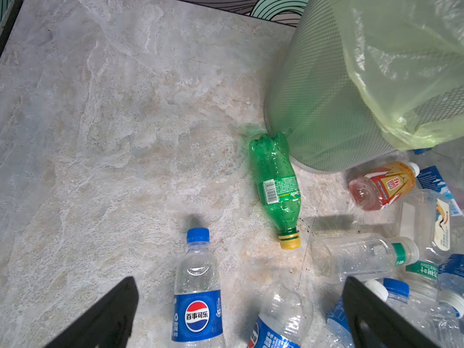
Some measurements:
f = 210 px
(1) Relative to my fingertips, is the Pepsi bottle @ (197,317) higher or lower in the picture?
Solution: The Pepsi bottle @ (197,317) is lower in the picture.
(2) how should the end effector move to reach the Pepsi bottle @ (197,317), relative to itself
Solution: That's 45 mm left, 155 mm down and 77 mm forward.
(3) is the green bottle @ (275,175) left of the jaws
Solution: No.
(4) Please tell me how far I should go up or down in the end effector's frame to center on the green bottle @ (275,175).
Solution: The TCP, moving up or down in the tool frame to center on the green bottle @ (275,175), needs to go 66 mm down.
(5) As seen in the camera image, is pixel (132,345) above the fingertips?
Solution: No.
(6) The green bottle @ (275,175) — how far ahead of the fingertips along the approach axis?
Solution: 207 mm more.
